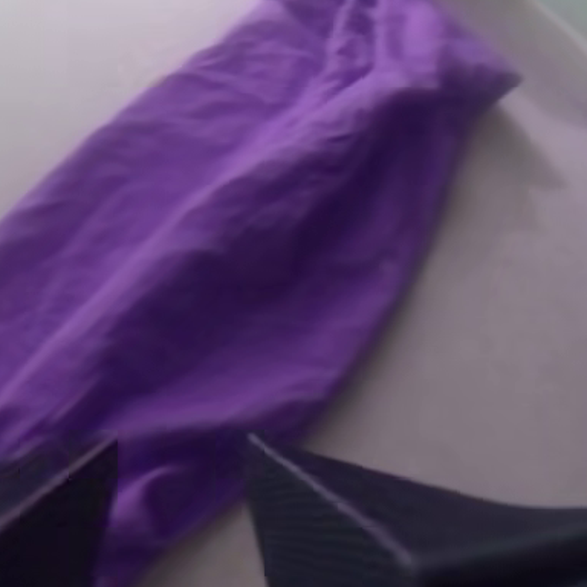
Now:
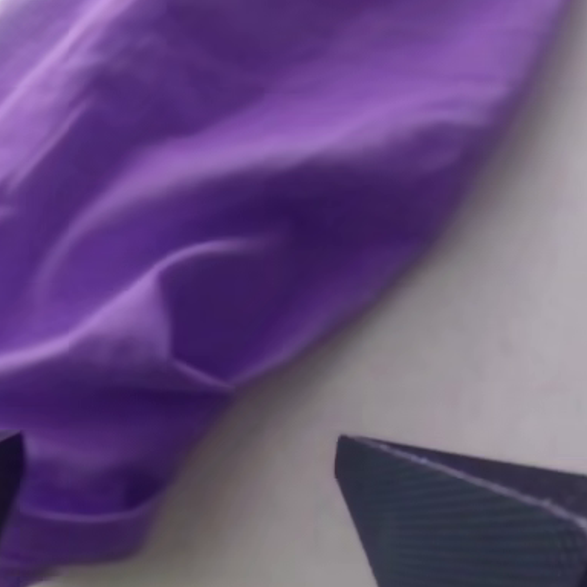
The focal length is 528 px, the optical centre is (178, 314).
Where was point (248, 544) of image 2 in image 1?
out of view
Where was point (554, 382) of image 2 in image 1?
hidden
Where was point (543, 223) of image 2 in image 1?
[353, 449]
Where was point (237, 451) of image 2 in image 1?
[157, 582]
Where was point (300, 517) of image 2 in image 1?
out of view
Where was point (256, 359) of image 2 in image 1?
[177, 530]
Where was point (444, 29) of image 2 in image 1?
[310, 324]
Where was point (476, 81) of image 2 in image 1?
[324, 365]
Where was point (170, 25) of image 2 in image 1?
[150, 321]
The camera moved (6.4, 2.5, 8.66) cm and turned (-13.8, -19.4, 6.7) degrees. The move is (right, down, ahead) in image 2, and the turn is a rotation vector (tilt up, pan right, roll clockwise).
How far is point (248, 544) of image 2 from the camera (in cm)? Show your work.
Match in image 1: out of view, so can't triangulate
Depth by eye ~ 14.6 cm
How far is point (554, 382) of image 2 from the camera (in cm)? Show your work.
Match in image 1: hidden, so can't triangulate
Depth by eye ~ 13.3 cm
